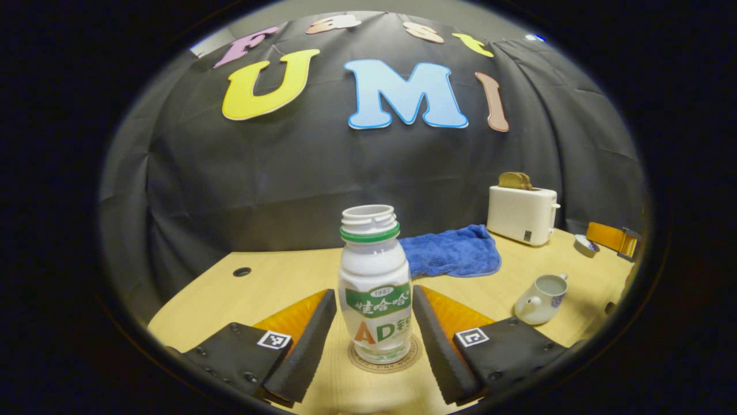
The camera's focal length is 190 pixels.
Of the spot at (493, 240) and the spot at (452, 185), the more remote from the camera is the spot at (452, 185).
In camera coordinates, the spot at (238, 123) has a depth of 0.387 metres.
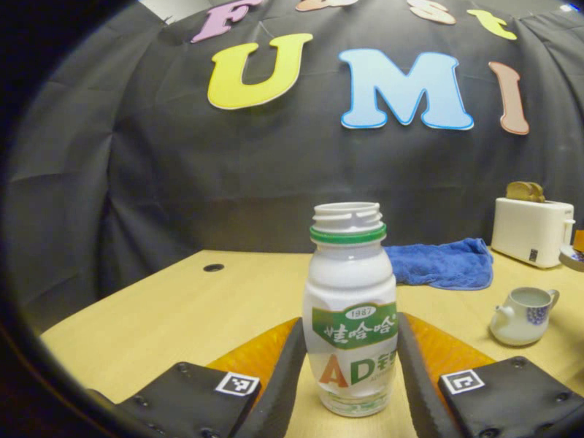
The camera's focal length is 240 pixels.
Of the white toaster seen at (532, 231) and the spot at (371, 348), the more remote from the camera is the white toaster seen at (532, 231).
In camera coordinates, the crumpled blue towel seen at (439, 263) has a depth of 0.400 metres.
